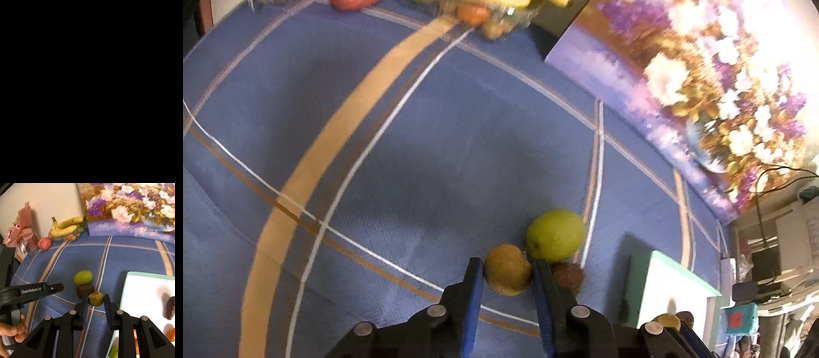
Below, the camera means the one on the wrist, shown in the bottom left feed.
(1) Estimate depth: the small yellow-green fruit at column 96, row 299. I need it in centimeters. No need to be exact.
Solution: 11
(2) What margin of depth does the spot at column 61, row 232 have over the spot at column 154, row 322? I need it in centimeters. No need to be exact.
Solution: 26
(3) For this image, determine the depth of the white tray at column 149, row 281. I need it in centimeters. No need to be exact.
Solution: 16
